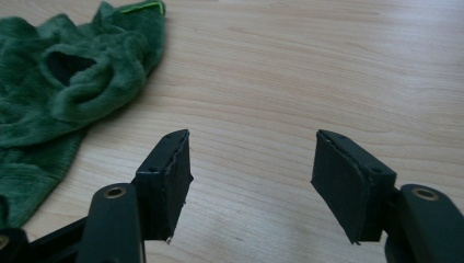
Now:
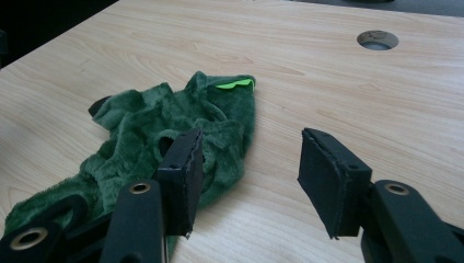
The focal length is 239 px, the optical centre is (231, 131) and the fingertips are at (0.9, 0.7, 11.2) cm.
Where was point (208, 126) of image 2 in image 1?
[105, 39]
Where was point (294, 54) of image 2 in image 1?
out of view
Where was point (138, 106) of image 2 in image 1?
[27, 35]
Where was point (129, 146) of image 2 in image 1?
[11, 68]
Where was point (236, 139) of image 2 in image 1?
[135, 46]
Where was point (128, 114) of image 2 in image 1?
[11, 40]
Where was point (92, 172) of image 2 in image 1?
out of view
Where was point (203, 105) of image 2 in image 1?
[106, 29]
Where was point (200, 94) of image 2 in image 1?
[105, 21]
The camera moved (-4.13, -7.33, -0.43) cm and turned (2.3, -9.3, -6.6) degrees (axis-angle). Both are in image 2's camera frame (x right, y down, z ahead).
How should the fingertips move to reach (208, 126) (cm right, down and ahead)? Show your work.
Match in image 1: (105, 39)
Lens distortion: small
Without the rotation = (105, 39) rotated by (-2.3, 9.3, 6.6) degrees = (162, 45)
Disparity in y = 45 − 126 = -81 px
Pixels from centre = 45 − 131 = -86 px
Depth = (focal length × move down − pixels from centre × move ahead) ÷ disparity = (239 × (-7.33) − (-86) × (-0.43)) ÷ (-81) = (-1751.87 − 36.98) ÷ (-81) = -1788.85 ÷ (-81) = 22.1 cm
Right of the camera = (x − centre x) × depth ÷ focal length = (208 − 231) × 22.1 ÷ 239 = -2.1 cm
Down from the camera = (y − centre y) × depth ÷ focal length = (126 − 131) × 22.1 ÷ 239 = -0.5 cm
Offset = (right, down, depth) − fingertips = (-2.1, -0.5, 22.1) − (0.9, 0.7, 11.2) = (-3.0, -1.2, 10.9) cm
If I closed now, would that point be between the fingertips? no
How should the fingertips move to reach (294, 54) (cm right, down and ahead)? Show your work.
Match in image 1: out of view, so can't triangulate
Estimated depth ≈ 32.1 cm
Right of the camera ≈ 8.6 cm
Down from the camera ≈ -10.4 cm
Offset = (right, down, depth) − fingertips = (8.6, -10.4, 32.1) − (0.9, 0.7, 11.2) = (7.7, -11.1, 20.9) cm
If I closed now, would that point be between the fingertips? no
